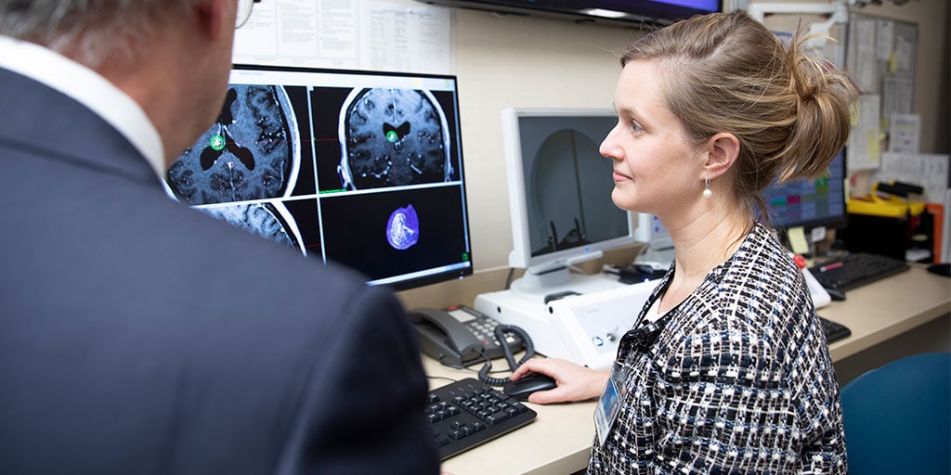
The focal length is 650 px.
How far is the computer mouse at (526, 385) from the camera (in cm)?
125.7
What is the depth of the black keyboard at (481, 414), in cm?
111.5
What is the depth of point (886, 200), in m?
2.719
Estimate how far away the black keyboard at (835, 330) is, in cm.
160.0
